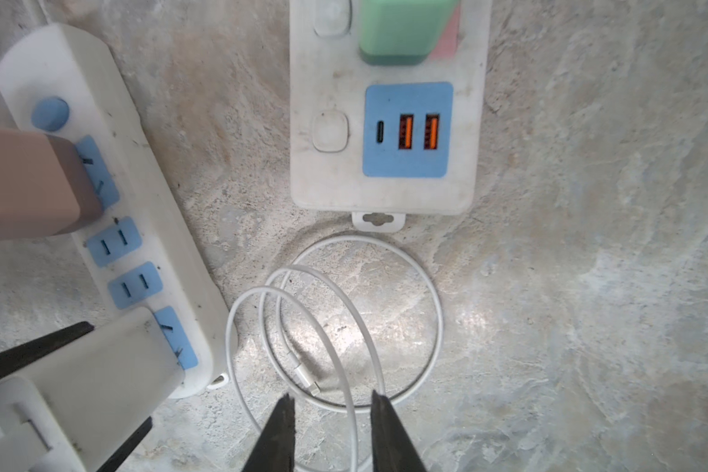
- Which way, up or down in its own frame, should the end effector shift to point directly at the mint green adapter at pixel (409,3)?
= up
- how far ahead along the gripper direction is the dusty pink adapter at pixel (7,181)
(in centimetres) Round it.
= 6
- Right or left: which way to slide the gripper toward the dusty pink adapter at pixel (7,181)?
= left
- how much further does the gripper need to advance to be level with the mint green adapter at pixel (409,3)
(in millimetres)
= 32
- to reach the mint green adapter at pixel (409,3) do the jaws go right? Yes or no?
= yes
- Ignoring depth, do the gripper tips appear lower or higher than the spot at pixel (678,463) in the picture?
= higher
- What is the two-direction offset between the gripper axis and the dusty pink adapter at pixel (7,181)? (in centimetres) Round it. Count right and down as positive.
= -14, -5
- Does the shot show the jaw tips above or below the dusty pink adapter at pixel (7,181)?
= below
